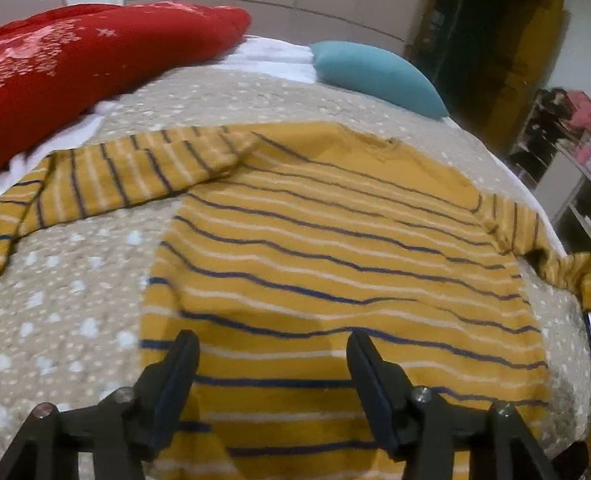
Report the depth value at point column 326, row 457.
(A) 285 millimeters (B) 102 millimeters (C) 202 millimeters (D) 144 millimeters
(D)
Please determine how far apart point column 326, row 457 and point column 331, row 357 are.
(A) 136 millimeters (B) 67 millimeters
(B)
In this picture, how far from the camera is point column 457, row 350?
(A) 348 millimeters (B) 213 millimeters
(B)
Point column 498, row 367 farther than point column 331, row 357 by?
(A) 32 millimeters (B) 8 millimeters (C) 65 millimeters (D) 16 millimeters
(A)
In terms of distance from the camera, does point column 414, row 307 exceed point column 262, row 15?
(A) No (B) Yes
(A)
I'm wondering how far point column 414, row 307 is from point column 262, row 15.
(A) 2349 millimeters (B) 1306 millimeters
(A)
From where this photo was taken, how far away is point column 81, row 148?
(A) 1248 millimeters (B) 777 millimeters (C) 301 millimeters (D) 484 millimeters
(C)
Find the distance between point column 457, row 350 and point column 81, row 148.
(A) 284 millimeters (B) 476 millimeters
(B)
